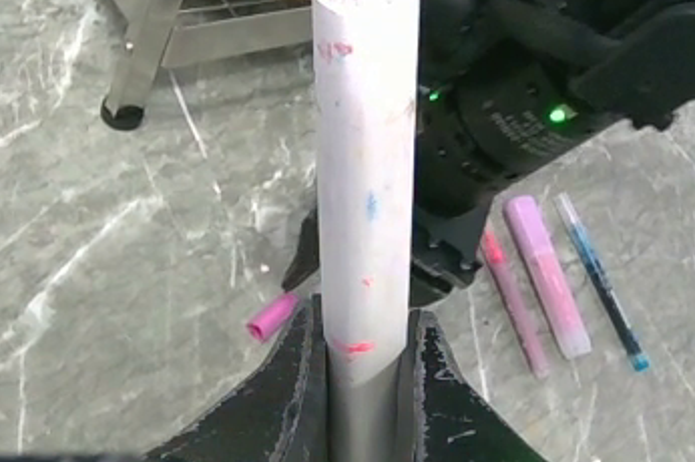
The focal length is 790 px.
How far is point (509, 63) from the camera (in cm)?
29.6
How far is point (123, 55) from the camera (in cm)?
40.4
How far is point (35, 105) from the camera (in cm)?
43.0
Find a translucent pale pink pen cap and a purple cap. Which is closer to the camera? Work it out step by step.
Translucent pale pink pen cap: pixel (523, 215), depth ≈ 54.9 cm
Purple cap: pixel (260, 326), depth ≈ 42.8 cm
Comparison: 42.8 < 54.9
Closer: purple cap
